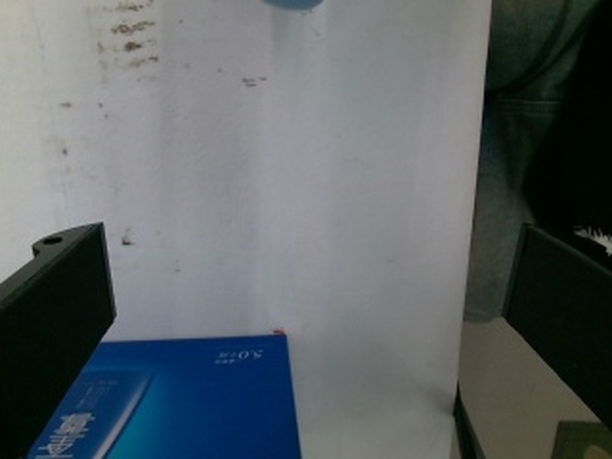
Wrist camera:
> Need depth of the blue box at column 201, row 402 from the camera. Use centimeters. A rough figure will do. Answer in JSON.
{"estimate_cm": 24}
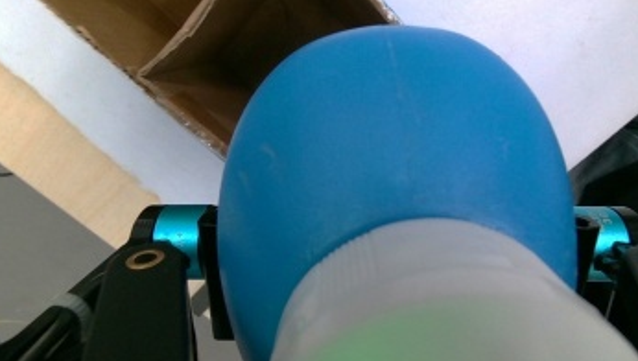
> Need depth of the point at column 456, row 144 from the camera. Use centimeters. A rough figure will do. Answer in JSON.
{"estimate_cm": 8}
